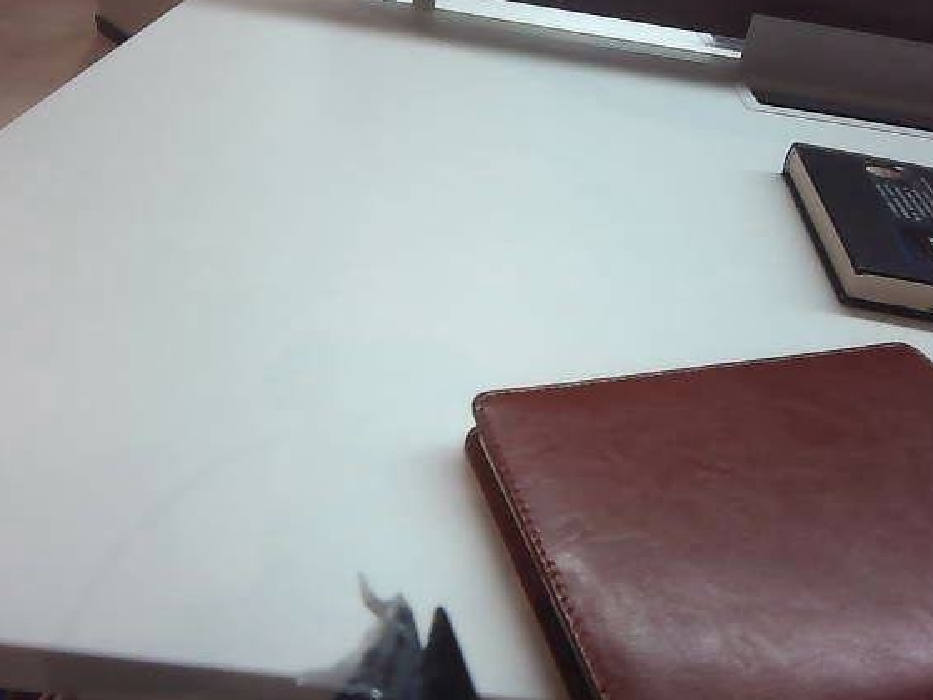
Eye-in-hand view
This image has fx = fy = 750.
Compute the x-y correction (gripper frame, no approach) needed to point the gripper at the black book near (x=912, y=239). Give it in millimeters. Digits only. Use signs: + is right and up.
249, -87
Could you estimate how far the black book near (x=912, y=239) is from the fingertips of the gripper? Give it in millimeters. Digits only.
437
